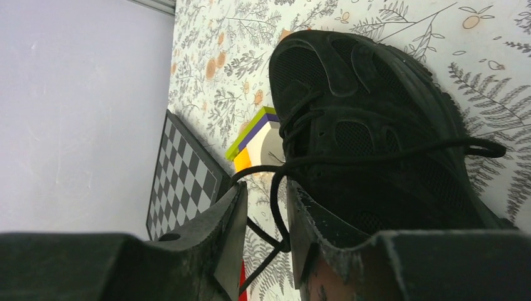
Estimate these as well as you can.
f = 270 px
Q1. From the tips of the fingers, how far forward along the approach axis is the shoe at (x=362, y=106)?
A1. ~0.037 m

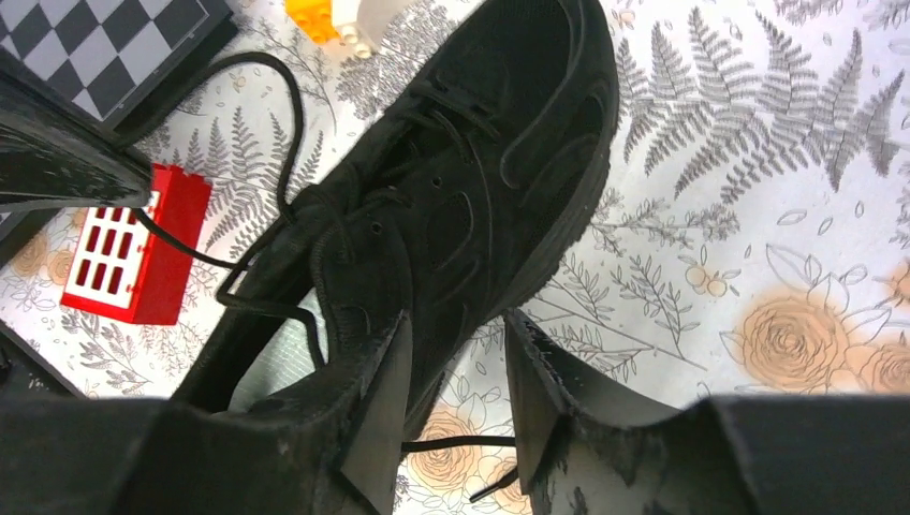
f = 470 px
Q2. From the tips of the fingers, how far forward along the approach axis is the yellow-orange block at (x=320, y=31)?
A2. ~0.219 m

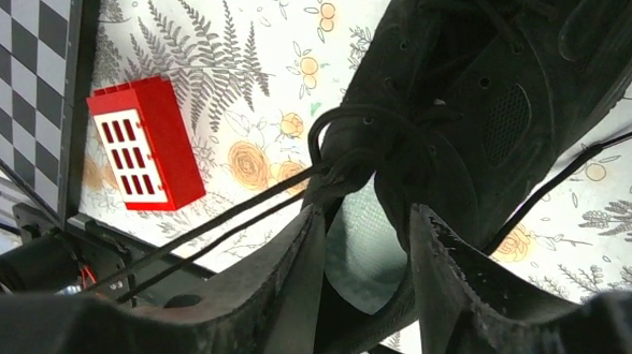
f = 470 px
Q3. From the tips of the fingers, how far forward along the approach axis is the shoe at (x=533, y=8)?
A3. ~0.051 m

